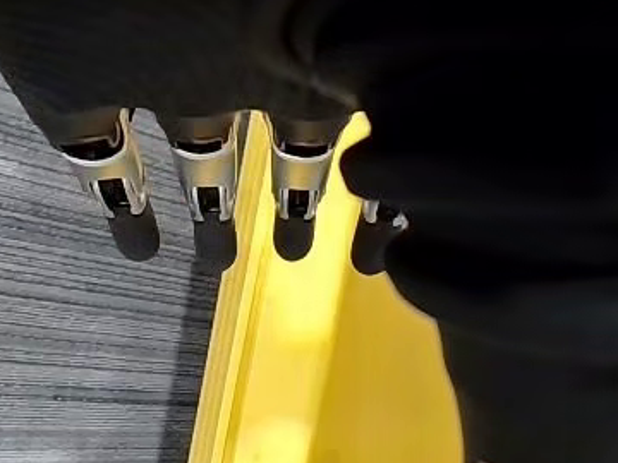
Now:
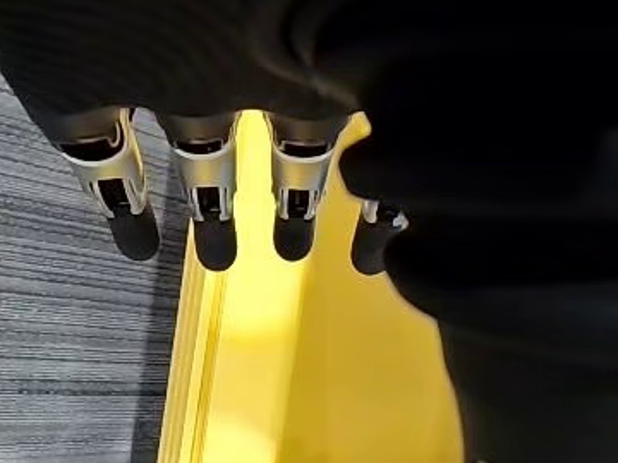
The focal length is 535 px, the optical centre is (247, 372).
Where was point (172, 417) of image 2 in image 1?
[203, 425]
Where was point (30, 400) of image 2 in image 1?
[63, 406]
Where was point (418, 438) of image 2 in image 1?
[446, 459]
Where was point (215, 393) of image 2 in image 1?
[247, 408]
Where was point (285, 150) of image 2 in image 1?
on the gripper
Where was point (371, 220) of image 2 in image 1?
on the gripper
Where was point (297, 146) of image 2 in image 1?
on the gripper
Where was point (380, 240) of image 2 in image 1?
on the gripper
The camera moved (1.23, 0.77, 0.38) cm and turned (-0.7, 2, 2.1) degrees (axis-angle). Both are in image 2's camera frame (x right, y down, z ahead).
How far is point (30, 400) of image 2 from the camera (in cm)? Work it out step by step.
In image 1: (63, 406)
Lens distortion: small
Corrected for the turn = (63, 406) rotated by (0.7, -2, -2.1) degrees = (43, 407)
Shift in x = 43 - 30 = 13 px
Pixels from centre = 43 - 247 = -204 px
Depth = (focal length * move right - pixels from centre * move ahead) / shift = (535 * 1.23 - (-204) * 0.38) / 13 = (658.05 - (-77.52)) / 13 = 735.57 / 13 = 56.6 cm
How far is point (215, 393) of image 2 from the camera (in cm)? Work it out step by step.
In image 1: (247, 408)
Lens distortion: small
Corrected for the turn = (247, 408) rotated by (0.7, -2, -2.1) degrees = (230, 402)
Shift in x = 230 - 215 = 15 px
Pixels from centre = 230 - 247 = -17 px
Depth = (focal length * move right - pixels from centre * move ahead) / shift = (535 * 1.23 - (-17) * 0.38) / 15 = (658.05 - (-6.46)) / 15 = 664.51 / 15 = 44.3 cm
